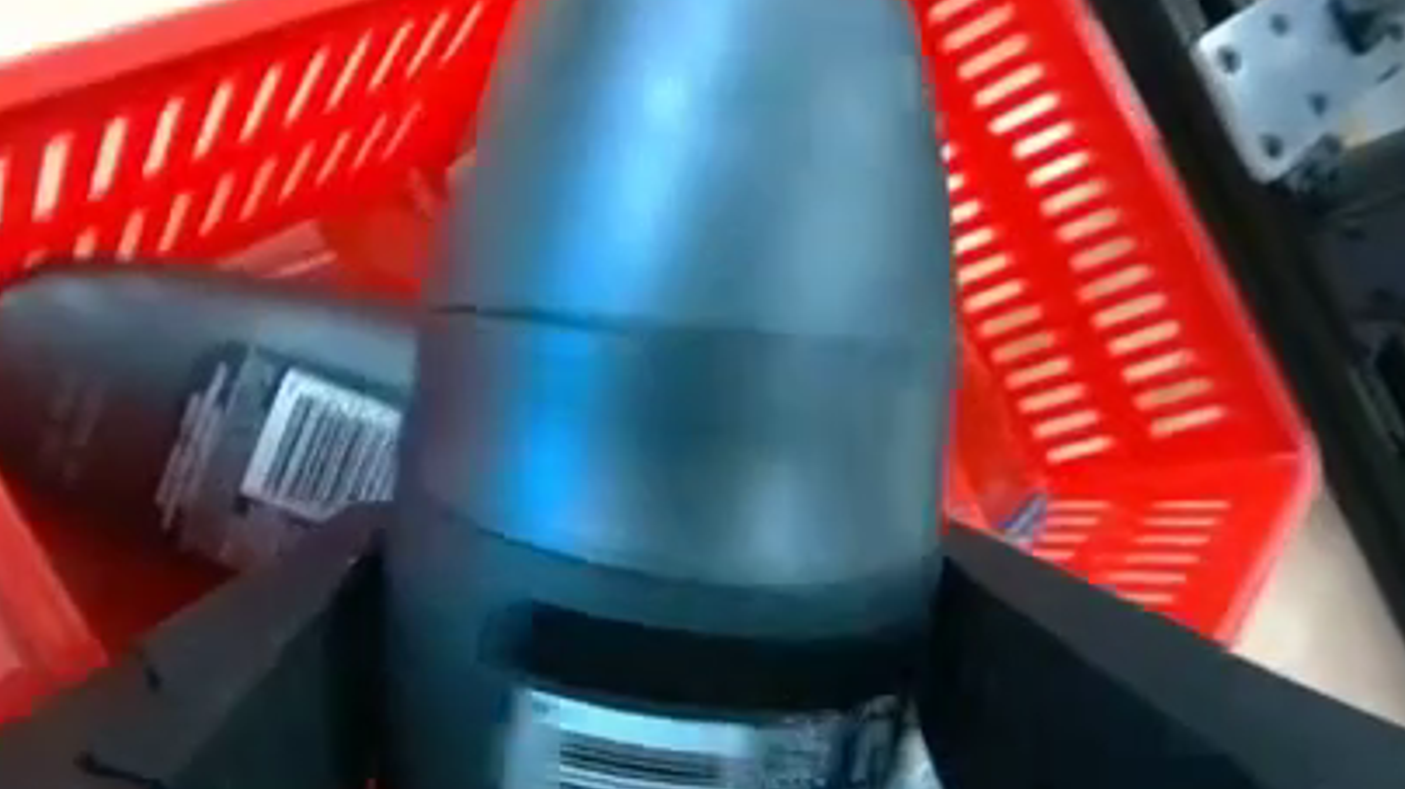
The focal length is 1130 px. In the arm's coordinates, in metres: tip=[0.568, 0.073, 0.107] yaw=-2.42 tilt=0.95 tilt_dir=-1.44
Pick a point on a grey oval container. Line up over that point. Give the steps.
Grey oval container: at (676, 384)
Spot straight below the gripper: (645, 554)
Offset right in the image ≈ -0.023 m (as if seen from straight overhead; perspective puts the point's pixel right of the landing spot)
Offset up in the image ≈ 0.004 m
Image right, in the arm's axes = (cos(yaw), sin(yaw)) = (cos(-2.42), sin(-2.42)) = (-0.751, -0.661)
Image up, in the arm's axes = (-sin(yaw), cos(yaw)) = (0.661, -0.751)
Move = offset right * image right + offset up * image up = -0.023 * (-0.751, -0.661) + 0.004 * (0.661, -0.751) = (0.020, 0.012) m
Goal = tip + move = (0.568, 0.073) + (0.020, 0.012) = (0.588, 0.085) m
Distance to move = sqrt(0.020^2 + 0.012^2) = 0.023 m
Already lined up (within 0.02 m)? 0.023 >= 0.02, so no
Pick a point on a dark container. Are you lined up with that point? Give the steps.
Dark container: at (172, 432)
Spot straight below the gripper: (645, 554)
Offset right in the image ≈ -0.031 m
Offset up in the image ≈ 0.019 m
Image right, in the arm's axes = (cos(yaw), sin(yaw)) = (cos(-2.42), sin(-2.42)) = (-0.751, -0.661)
Image up, in the arm's axes = (-sin(yaw), cos(yaw)) = (0.661, -0.751)
Move = offset right * image right + offset up * image up = -0.031 * (-0.751, -0.661) + 0.019 * (0.661, -0.751) = (0.036, 0.006) m
Goal = tip + move = (0.568, 0.073) + (0.036, 0.006) = (0.604, 0.079) m
Distance to move = sqrt(0.036^2 + 0.006^2) = 0.036 m
Lined up (within 0.02 m)? 0.036 >= 0.02, so no
